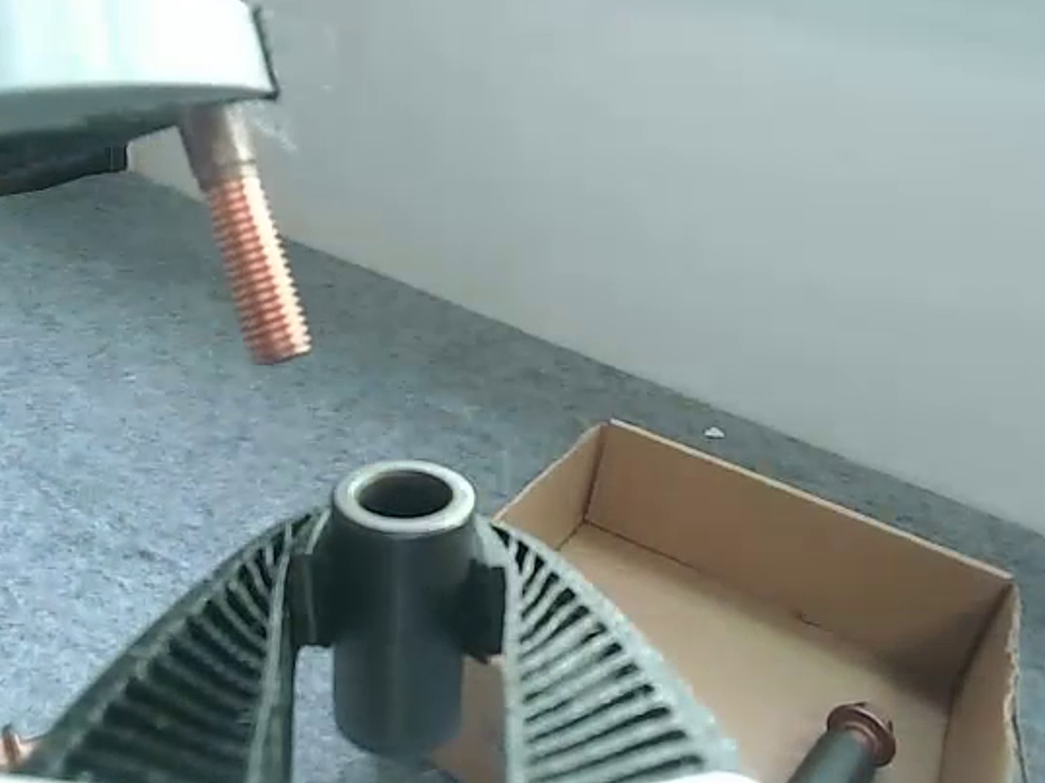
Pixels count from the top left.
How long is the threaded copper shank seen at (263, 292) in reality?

1.2 inches.

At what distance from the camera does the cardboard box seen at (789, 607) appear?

13.4 inches.

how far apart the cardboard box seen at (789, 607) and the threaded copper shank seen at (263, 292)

11.1 inches.

